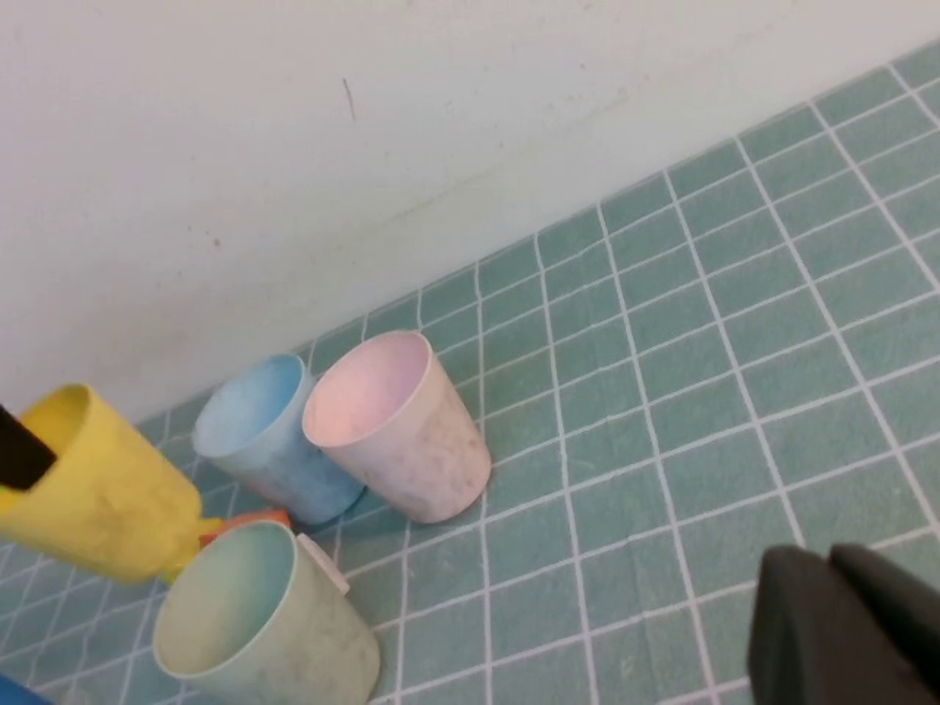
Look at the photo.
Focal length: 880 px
From this photo, how wide is the pink cup in cm?
I'd put it at 6.6 centimeters.

how long is the pink cup actually, not in the image
(Unit: cm)
It's about 10.3 centimeters long.

please estimate depth for the pink cup
(Unit: cm)
Estimated at 40.8 centimeters.

